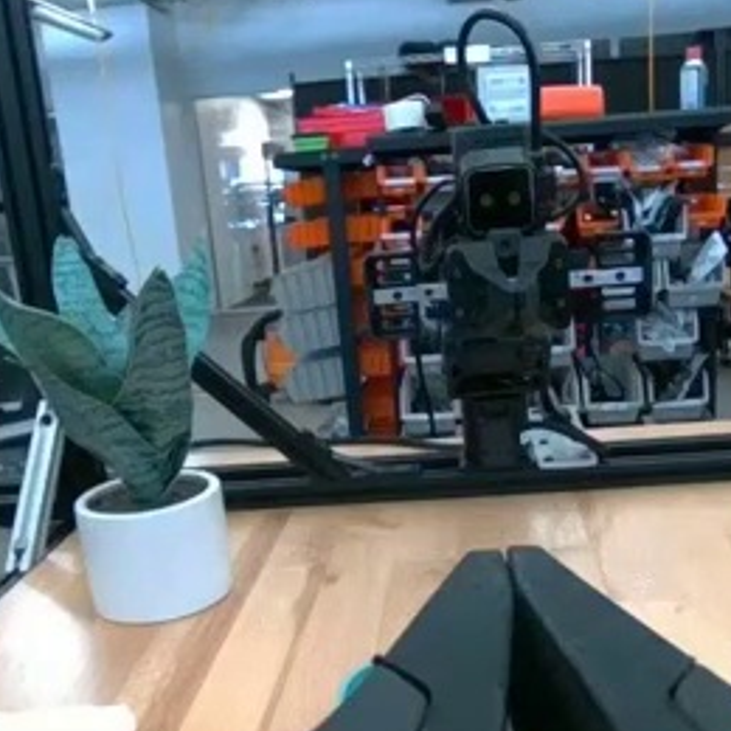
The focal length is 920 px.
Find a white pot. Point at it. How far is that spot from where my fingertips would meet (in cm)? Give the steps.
Where the fingertips would meet: pixel (500, 586), depth ≈ 10.9 cm
White pot: pixel (156, 552), depth ≈ 56.7 cm
Forward = object depth - fingertip depth = 56.7 - 10.9 = 45.8 cm
Right of the fingertips ≈ -17.0 cm
Down from the fingertips ≈ 5.7 cm
Total distance = √(forward² + right² + down²) = √(45.8² + (-17.0)² + 5.7²) = 49.2 cm
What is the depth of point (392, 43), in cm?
492.9
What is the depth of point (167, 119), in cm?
499.3
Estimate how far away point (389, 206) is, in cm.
263.2
